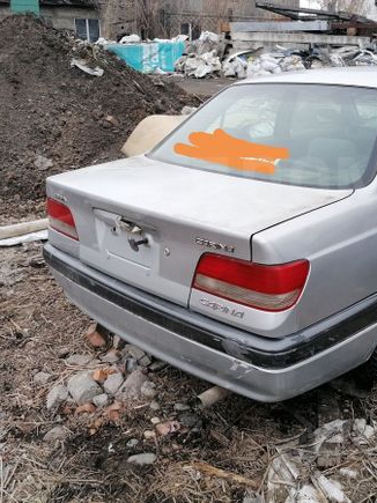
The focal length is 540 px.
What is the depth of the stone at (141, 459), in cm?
243.4
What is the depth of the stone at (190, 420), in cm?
265.4
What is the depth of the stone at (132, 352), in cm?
314.3
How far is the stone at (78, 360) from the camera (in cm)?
314.1
